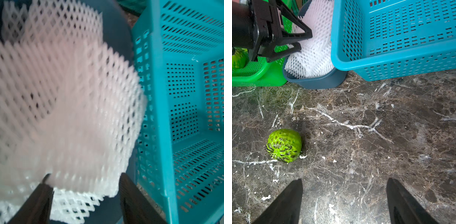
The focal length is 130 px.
which one is more distant the spot at pixel (46,207) or the spot at pixel (217,179) spot at pixel (217,179)
which one is more distant the spot at pixel (186,189) or the spot at pixel (193,77) spot at pixel (193,77)
which one is more distant the spot at pixel (199,105) or the spot at pixel (197,205) spot at pixel (199,105)
Estimate the camera's range to the spot at pixel (110,11). (in centimetres) A rough figure will do. Number only. 14
What's the distance between the spot at pixel (217,179) and the spot at pixel (110,11), in centimetres? A rough figure will do. Number only. 28
